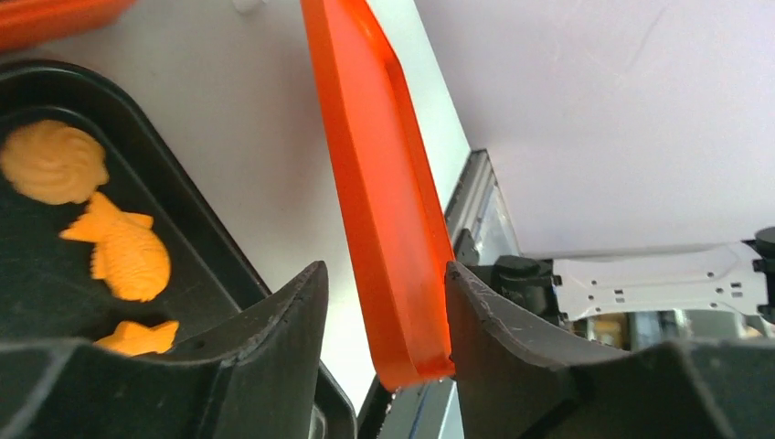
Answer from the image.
Prompt: If the orange cookie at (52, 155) is the target, which direction of camera turn would worsen the aim, left or right?
Response: right

Prompt: If this photo were cropped to just its left half, would most of the orange cookie survive the crop?
Response: yes

Prompt: Which side edge, left or right, could the tray at (58, 304) reach with the shorter sideways trip?
Response: left

